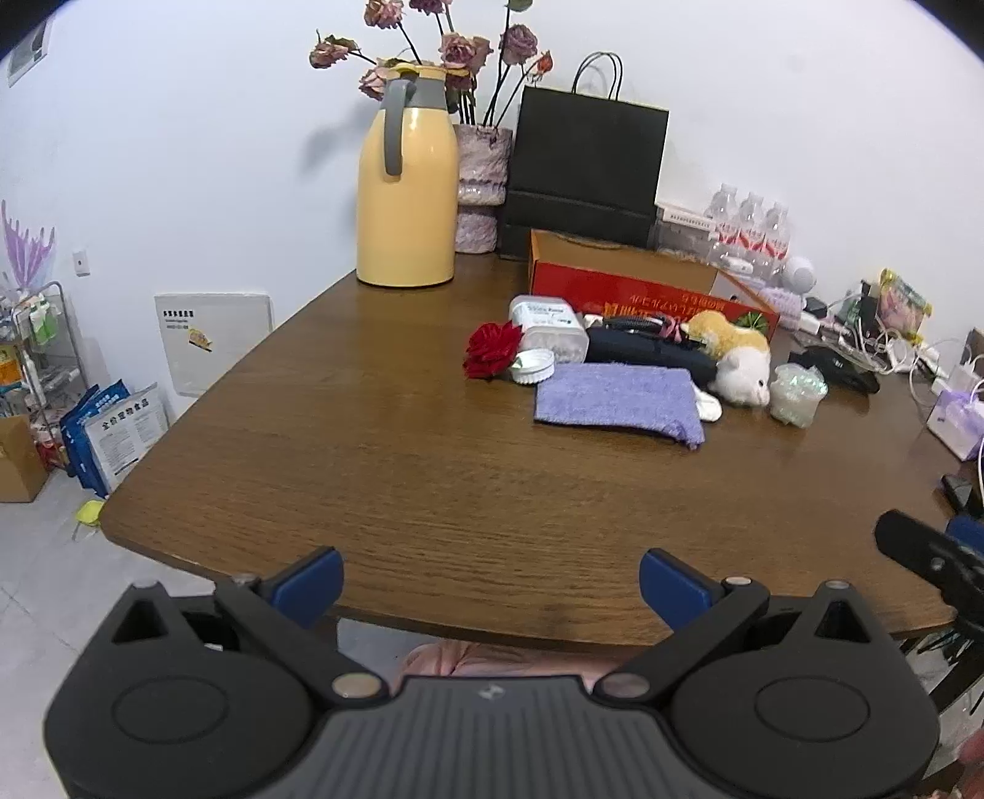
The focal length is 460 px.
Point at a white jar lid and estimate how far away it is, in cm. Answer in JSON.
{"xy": [534, 365], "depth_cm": 38.0}
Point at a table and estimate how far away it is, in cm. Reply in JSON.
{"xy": [368, 444], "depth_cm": 31.0}
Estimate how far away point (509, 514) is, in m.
0.271
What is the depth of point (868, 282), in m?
0.741
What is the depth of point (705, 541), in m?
0.264
